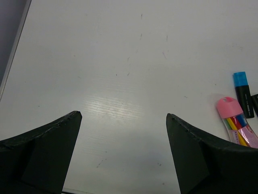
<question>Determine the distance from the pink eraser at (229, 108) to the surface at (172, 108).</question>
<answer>Looks like 4.5 inches.</answer>
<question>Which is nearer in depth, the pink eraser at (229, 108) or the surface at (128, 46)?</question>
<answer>I'd say the pink eraser at (229, 108).</answer>
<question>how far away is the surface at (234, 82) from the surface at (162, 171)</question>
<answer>About 10.3 inches apart.</answer>
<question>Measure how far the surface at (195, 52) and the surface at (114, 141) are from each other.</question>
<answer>That's roughly 11.2 inches.</answer>
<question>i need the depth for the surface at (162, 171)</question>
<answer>Around 13.2 inches.</answer>
